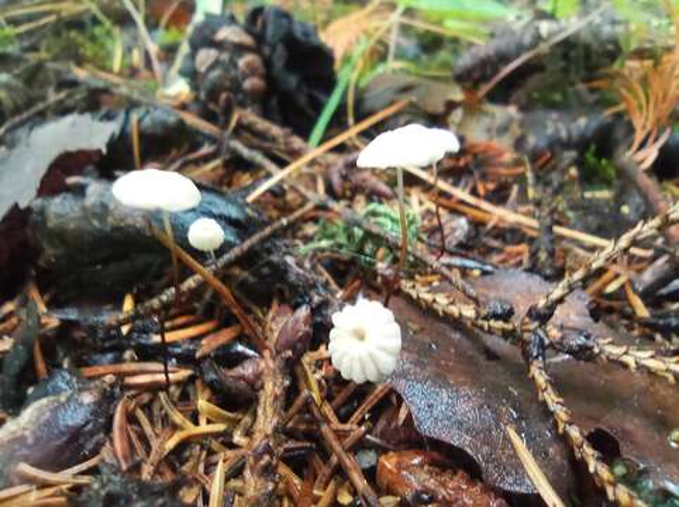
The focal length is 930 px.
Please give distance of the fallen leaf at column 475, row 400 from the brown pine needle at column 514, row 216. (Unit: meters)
0.053 m.

